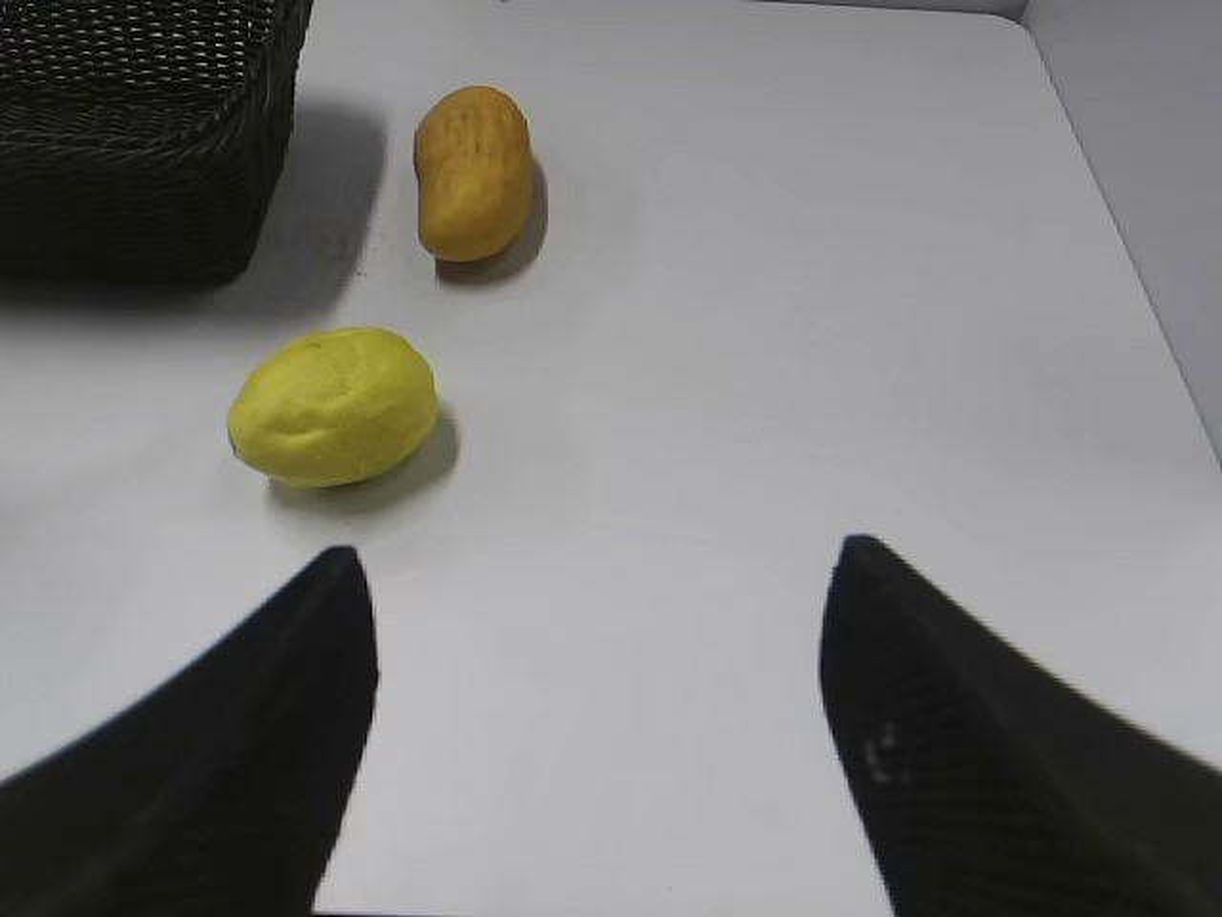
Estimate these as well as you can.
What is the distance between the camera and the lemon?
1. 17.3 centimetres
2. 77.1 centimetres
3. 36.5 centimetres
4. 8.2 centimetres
3
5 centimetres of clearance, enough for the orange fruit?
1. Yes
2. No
2
